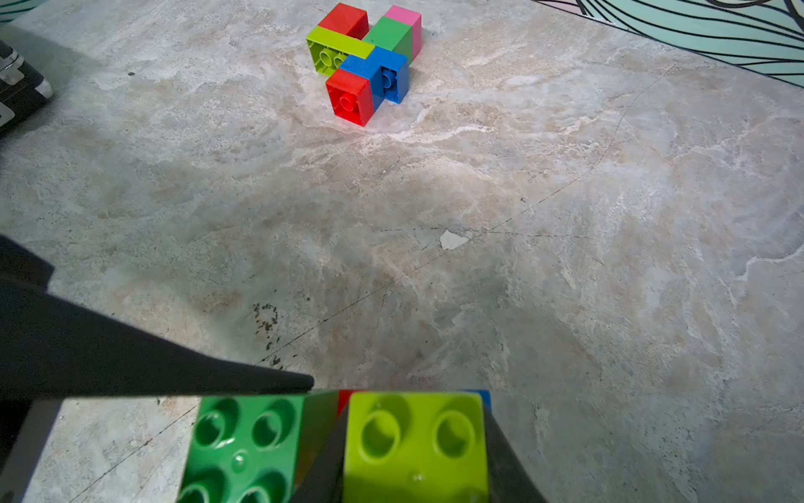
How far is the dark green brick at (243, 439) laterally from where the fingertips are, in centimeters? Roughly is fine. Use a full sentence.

With respect to the gripper tips, the lateral displacement of the dark green brick at (243, 439) is 5 cm to the left.

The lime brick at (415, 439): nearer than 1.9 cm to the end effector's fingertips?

no

